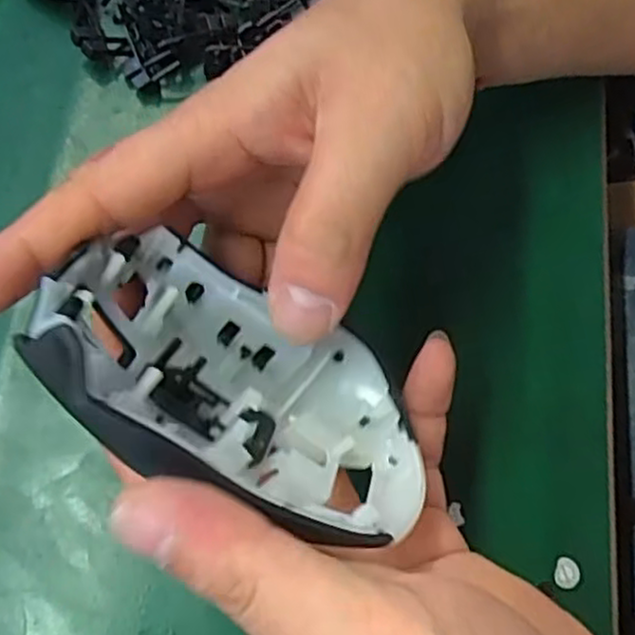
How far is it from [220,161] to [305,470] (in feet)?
0.298

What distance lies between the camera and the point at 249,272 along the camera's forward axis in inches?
9.92

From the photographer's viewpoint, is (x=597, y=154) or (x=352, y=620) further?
(x=597, y=154)

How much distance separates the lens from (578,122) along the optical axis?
339mm

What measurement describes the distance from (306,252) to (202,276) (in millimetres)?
33

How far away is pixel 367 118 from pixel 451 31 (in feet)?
0.142

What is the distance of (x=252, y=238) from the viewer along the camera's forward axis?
25.0cm

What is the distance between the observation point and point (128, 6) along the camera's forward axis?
34.1 centimetres

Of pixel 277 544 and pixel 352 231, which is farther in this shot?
pixel 352 231

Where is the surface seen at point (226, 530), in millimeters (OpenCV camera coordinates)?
(-20, 45, 157)

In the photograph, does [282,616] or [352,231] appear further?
[352,231]

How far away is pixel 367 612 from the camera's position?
152mm

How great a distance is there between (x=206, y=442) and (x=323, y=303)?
52mm

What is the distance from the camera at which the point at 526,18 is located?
26.8 centimetres

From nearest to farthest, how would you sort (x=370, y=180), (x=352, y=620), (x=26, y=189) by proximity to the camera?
(x=352, y=620) → (x=370, y=180) → (x=26, y=189)

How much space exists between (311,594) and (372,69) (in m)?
0.136

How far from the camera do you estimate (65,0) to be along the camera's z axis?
0.334 m

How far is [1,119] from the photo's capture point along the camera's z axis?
0.327 m

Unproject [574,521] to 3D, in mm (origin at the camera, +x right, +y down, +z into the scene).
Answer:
(98, 78, 291)

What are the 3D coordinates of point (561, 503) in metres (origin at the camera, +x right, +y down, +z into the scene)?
(0.095, 0.072, 0.294)

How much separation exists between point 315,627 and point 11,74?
0.977 feet

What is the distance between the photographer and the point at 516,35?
0.272 meters

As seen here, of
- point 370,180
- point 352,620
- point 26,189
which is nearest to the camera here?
point 352,620
